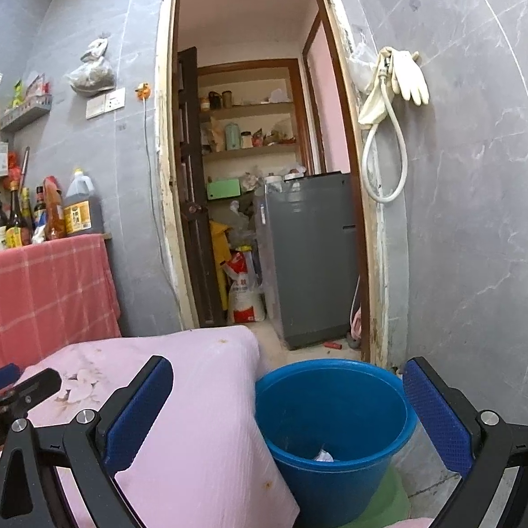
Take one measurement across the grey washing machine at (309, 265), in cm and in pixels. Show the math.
Real span ≈ 84.4 cm
Opposite edges: (300, 178), (318, 343)
Apparent span = sqrt((318 - 300)^2 + (343 - 178)^2) = 166 px
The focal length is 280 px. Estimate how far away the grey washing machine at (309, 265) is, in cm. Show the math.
Distance from the camera = focal length * real span / apparent span = 280 * 84.4 / 166 = 142.4 cm
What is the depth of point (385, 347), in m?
1.053
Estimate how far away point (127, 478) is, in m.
0.168
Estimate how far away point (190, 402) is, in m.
0.286
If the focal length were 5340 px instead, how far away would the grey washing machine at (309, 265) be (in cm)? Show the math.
Distance from the camera = focal length * real span / apparent span = 5340 * 84.4 / 166 = 2715.0 cm
